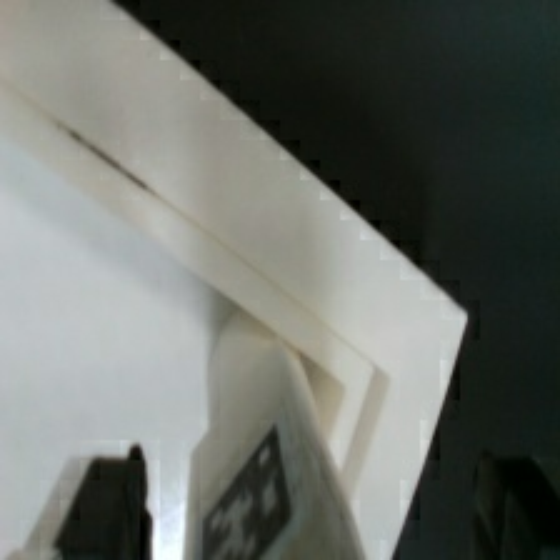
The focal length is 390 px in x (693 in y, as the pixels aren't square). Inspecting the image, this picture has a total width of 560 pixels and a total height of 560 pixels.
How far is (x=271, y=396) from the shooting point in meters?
0.095

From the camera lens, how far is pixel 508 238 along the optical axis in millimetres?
155

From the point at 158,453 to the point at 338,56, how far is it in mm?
97

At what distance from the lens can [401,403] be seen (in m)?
0.122

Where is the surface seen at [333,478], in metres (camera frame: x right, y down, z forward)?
(0.011, 0.024, 0.084)

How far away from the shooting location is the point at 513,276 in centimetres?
15.8

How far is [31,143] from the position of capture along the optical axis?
0.091m

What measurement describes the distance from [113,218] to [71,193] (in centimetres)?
1.2

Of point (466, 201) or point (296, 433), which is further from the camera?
point (466, 201)

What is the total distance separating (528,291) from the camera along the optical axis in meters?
0.160

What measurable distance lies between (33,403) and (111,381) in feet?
0.077

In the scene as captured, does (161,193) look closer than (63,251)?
Yes

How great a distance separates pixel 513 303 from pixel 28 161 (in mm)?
174

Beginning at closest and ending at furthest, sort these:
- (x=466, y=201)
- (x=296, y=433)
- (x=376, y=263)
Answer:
(x=296, y=433)
(x=376, y=263)
(x=466, y=201)

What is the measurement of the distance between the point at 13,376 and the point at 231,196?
0.258 feet

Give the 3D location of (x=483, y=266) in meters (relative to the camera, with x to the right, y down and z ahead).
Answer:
(0.078, -0.002, 0.154)

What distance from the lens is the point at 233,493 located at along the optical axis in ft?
0.273

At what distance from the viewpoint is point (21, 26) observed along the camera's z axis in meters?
0.087

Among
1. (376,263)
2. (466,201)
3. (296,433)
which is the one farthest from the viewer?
(466,201)

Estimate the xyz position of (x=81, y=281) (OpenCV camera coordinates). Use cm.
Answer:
(-6.3, 0.1, 12.2)

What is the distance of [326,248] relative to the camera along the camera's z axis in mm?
110

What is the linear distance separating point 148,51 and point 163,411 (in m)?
0.070

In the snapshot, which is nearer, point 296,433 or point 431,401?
point 296,433
